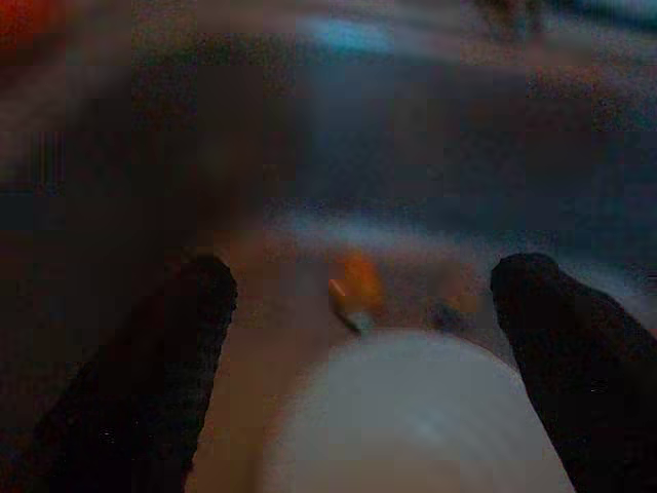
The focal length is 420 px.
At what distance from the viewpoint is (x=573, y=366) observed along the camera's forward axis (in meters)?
0.072

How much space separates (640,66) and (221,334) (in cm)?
30.0

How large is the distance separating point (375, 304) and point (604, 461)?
0.842 feet

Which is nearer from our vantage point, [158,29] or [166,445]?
[166,445]

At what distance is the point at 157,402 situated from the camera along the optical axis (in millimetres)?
65

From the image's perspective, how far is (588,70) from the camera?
9.83 inches

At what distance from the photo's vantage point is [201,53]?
215mm

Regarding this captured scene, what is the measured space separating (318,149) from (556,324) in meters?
0.230

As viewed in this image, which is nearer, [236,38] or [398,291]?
[236,38]

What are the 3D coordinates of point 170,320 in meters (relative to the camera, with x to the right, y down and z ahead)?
(-0.028, 0.013, 0.074)

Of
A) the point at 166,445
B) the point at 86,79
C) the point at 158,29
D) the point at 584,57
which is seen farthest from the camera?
the point at 584,57

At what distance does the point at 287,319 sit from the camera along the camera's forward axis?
303mm

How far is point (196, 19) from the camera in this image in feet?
0.735

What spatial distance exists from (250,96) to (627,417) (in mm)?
233

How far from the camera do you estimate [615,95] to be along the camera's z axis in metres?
0.255

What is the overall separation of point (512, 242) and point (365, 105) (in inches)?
6.85

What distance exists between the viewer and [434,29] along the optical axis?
25.0 cm

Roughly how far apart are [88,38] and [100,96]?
4.4 cm

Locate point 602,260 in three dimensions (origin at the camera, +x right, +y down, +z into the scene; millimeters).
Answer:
(228, 10, 342)

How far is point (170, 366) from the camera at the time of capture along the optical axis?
0.069 metres

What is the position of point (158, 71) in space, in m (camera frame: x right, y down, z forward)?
(-0.082, -0.085, 0.199)

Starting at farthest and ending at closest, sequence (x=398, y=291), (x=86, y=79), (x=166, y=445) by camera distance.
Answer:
1. (x=398, y=291)
2. (x=86, y=79)
3. (x=166, y=445)
